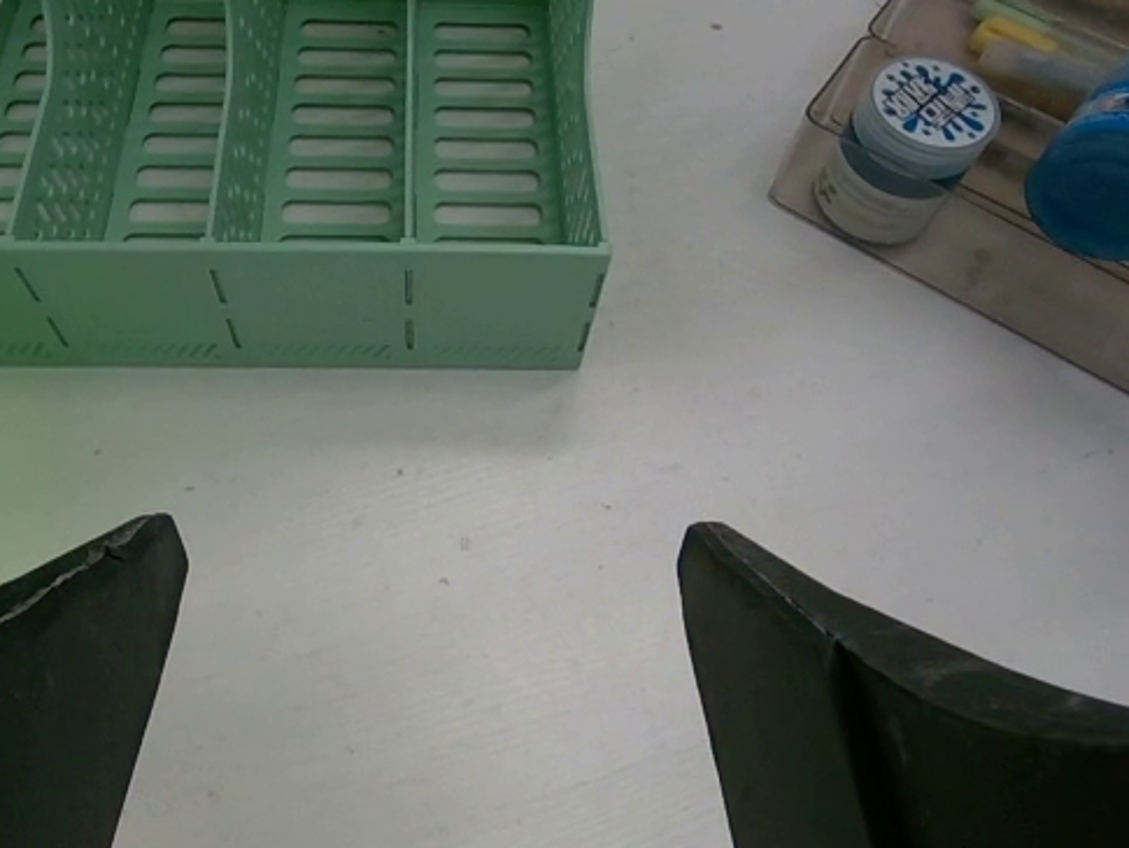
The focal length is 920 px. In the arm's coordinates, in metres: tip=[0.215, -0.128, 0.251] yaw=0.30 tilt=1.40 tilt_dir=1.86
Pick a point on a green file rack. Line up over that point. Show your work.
Green file rack: pixel (233, 304)
Spot straight below the gripper: (409, 782)
Offset right in the image ~ -0.083 m
Offset up in the image ~ 0.183 m
Image right, in the arm's axes = (cos(yaw), sin(yaw)) = (cos(0.30), sin(0.30)) = (0.955, 0.296)
Image up, in the arm's axes = (-sin(yaw), cos(yaw)) = (-0.296, 0.955)
Move = offset right * image right + offset up * image up = -0.083 * (0.955, 0.296) + 0.183 * (-0.296, 0.955) = (-0.133, 0.150) m
Goal = tip + move = (0.215, -0.128) + (-0.133, 0.150) = (0.082, 0.022) m
Distance to move = sqrt((-0.133)**2 + 0.150**2) = 0.200 m
Lined up before moving (within 0.02 m)? 0.200 >= 0.02, so no
